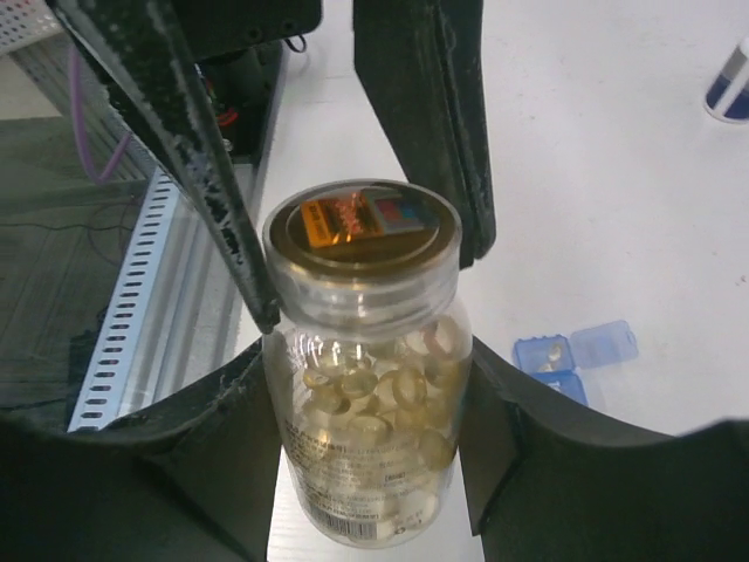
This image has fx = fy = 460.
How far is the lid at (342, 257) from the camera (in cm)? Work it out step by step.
Real span ≈ 3.4 cm
Endpoints: (268, 257), (457, 257)
Span in pixels = 457 − 268 = 189 px
Depth = focal length × real span / span in pixels = 460 × 3.4 / 189 = 8.3 cm
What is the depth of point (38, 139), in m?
1.237
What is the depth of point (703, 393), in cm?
32.0
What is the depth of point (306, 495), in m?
0.116
